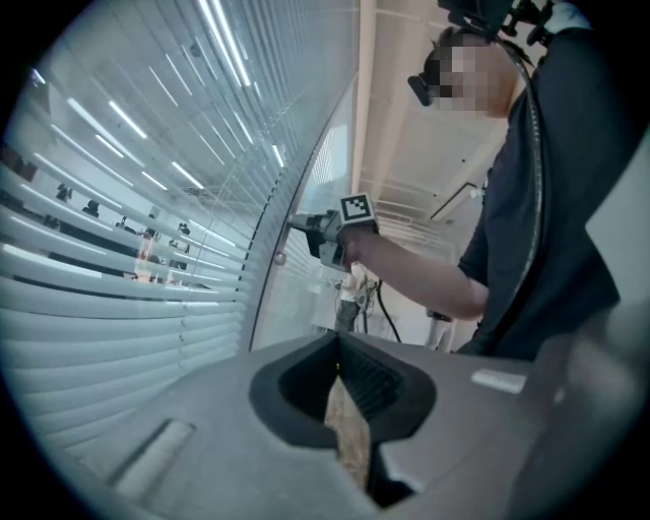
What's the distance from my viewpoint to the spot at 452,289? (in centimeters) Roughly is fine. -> Roughly 24 cm.
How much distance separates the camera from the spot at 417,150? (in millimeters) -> Roughly 2065 mm.
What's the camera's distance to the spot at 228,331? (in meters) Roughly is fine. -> Roughly 0.25 m.
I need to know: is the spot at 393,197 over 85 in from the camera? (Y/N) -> Y.
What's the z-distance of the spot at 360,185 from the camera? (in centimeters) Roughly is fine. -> Roughly 347 cm.
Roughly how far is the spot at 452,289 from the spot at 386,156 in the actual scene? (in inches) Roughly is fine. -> Roughly 115 in.
